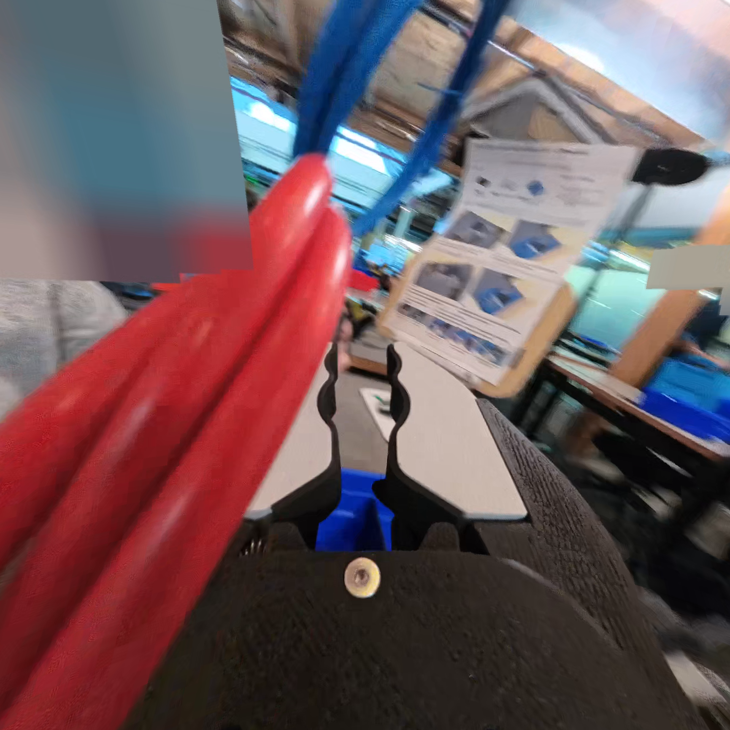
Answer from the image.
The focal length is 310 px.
Question: In the actual world, point (594, 88) is how far from the wooden board at (549, 329)?
A) 4.45 metres
B) 2.42 metres
Answer: A) 4.45 metres

Question: Measure the straight-line distance from point (596, 532) to point (110, 502).
A) 0.04 metres
B) 0.40 metres
C) 0.19 metres
D) 0.09 metres
Answer: D) 0.09 metres

Question: Give me the direct distance from point (472, 222) to point (529, 152).
A) 0.08 metres
B) 0.41 metres
C) 0.24 metres
D) 0.14 metres
Answer: D) 0.14 metres

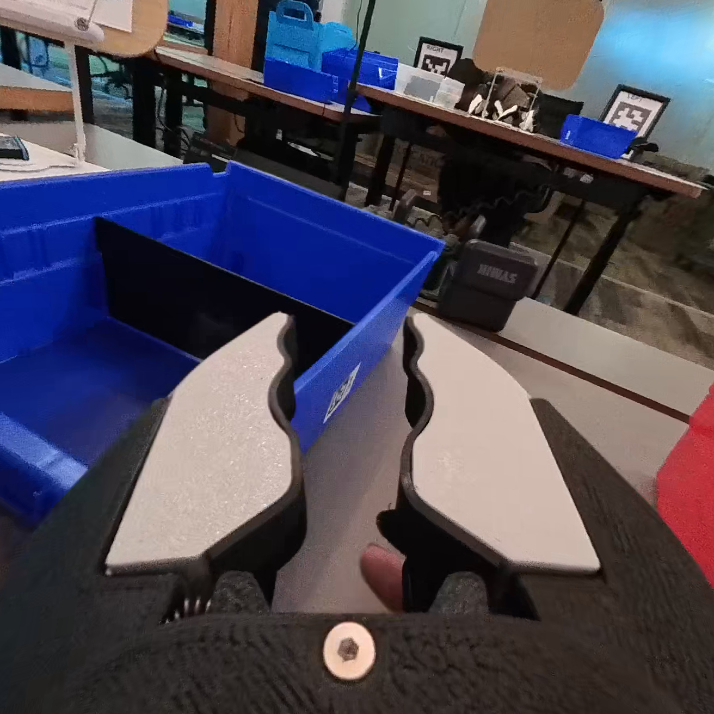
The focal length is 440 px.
Question: In the actual world, the dark charger case at (489, 282) is how far from point (286, 26)?
A) 1.39 metres
B) 2.05 metres
Answer: B) 2.05 metres

Question: Measure the straight-line distance from point (285, 91) to point (346, 177).
A) 0.52 metres
B) 0.93 metres
Answer: A) 0.52 metres

Question: Give me the direct distance from point (622, 501) to point (392, 11).
A) 2.61 metres
B) 4.20 metres
C) 1.63 metres
Answer: B) 4.20 metres

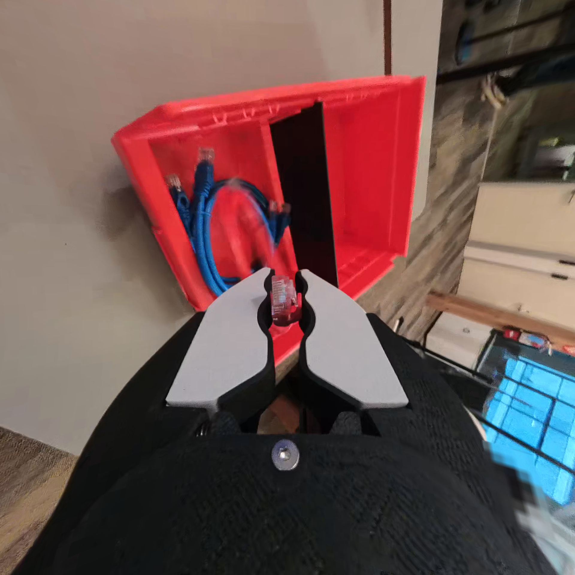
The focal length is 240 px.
Question: In the actual world, the black divider at (305, 193) is how far from point (154, 2)?
A) 0.29 metres
B) 0.18 metres
Answer: B) 0.18 metres

Question: Measure the straight-line distance from point (507, 66) to the red bin at (373, 186).
A) 1.75 metres
B) 0.63 metres
C) 0.38 metres
D) 1.05 metres
Answer: A) 1.75 metres

Question: Give me the direct distance from point (400, 457) to point (56, 136).
A) 1.78 metres
B) 0.93 metres
C) 0.25 metres
D) 0.49 metres
Answer: C) 0.25 metres

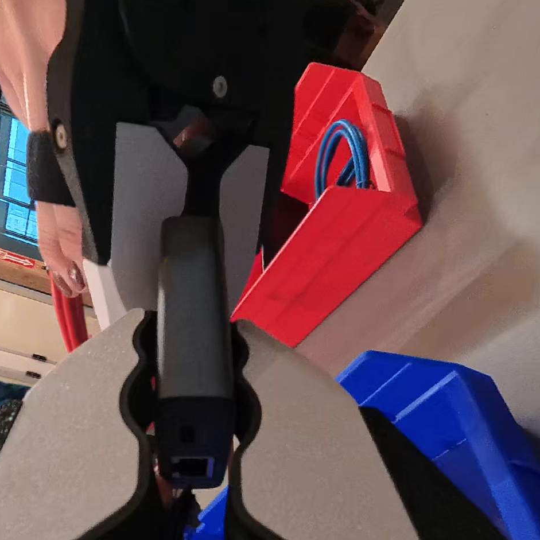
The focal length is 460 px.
Question: In the actual world, the dark grey adapter block at (193, 342) is how far from point (121, 123)?
A) 0.03 metres
B) 0.07 metres
Answer: B) 0.07 metres

Question: Measure the straight-line distance from point (190, 94) to point (506, 8).
A) 0.86 metres
B) 0.42 metres
Answer: B) 0.42 metres

Question: Give me the direct distance from point (55, 516) to point (464, 403).
A) 0.17 metres
B) 0.25 metres
C) 0.52 metres
D) 0.36 metres
Answer: B) 0.25 metres

